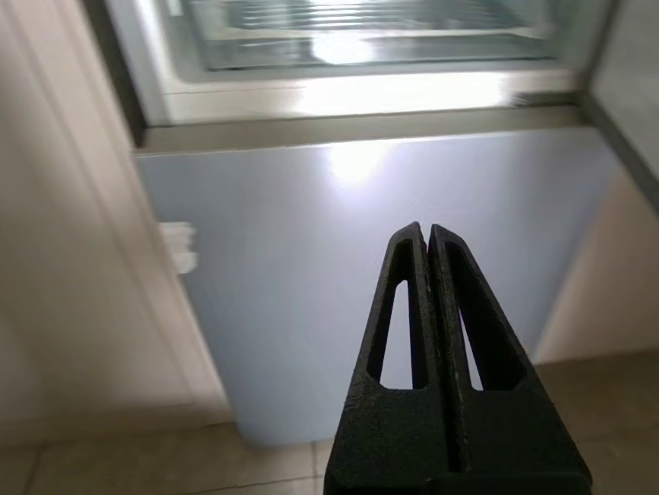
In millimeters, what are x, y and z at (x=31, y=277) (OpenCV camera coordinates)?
(-451, 45, 813)

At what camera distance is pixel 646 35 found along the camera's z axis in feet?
1.647

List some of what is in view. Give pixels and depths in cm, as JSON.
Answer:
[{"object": "fridge drawer", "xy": [367, 26], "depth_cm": 61.0}]

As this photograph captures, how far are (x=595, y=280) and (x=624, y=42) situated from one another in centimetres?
56.9

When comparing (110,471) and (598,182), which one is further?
(110,471)

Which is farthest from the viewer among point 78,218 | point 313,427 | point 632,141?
point 313,427

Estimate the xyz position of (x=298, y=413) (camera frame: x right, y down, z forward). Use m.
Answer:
(-0.060, 0.332, 1.012)

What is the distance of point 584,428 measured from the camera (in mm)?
1091

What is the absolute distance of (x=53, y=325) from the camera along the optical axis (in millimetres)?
895

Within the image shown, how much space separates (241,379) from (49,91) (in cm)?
53.3

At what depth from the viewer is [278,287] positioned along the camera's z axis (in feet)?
2.472

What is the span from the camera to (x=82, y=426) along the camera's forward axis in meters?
1.123

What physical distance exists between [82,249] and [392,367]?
534 millimetres

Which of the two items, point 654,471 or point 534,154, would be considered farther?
point 654,471

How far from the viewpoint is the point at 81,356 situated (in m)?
0.958

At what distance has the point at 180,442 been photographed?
1.165 metres

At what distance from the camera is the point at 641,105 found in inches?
20.48

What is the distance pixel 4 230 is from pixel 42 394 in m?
0.427
